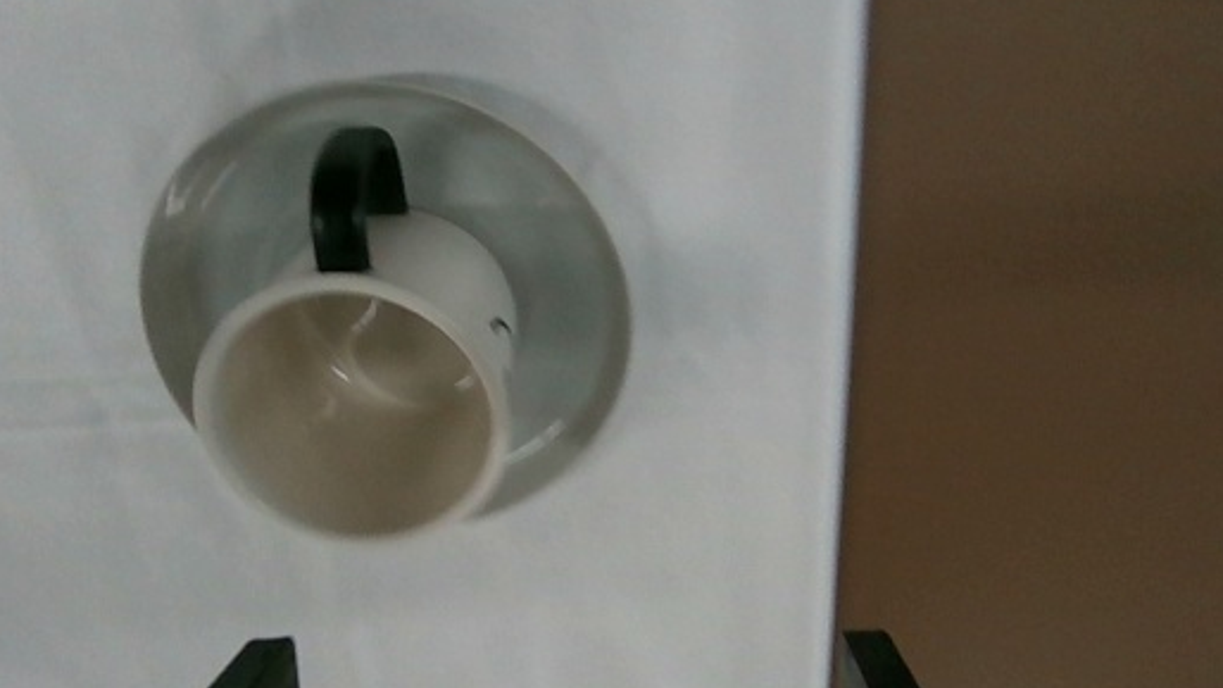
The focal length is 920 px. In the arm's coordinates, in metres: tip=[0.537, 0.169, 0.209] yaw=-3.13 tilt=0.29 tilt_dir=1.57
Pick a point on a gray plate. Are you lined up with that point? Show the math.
Gray plate: at (557, 246)
Where the gripper would land: (599, 264)
Error right in the image ≈ -0.016 m
Error up in the image ≈ 0.007 m
Image right, in the arm's axes = (cos(yaw), sin(yaw)) = (cos(-3.13), sin(-3.13)) = (-1.000, -0.012)
Image up, in the arm's axes = (-sin(yaw), cos(yaw)) = (0.012, -1.000)
Move = error right × image right + error up × image up = -0.016 × (-1.000, -0.012) + 0.007 × (0.012, -1.000) = (0.016, -0.007) m
New position = tip + move = (0.537, 0.169) + (0.016, -0.007) = (0.553, 0.162) m
Length of the move = √(0.016² + (-0.007)²) = 0.017 m
Lined up (within 0.02 m)? 0.017 < 0.02, so yes
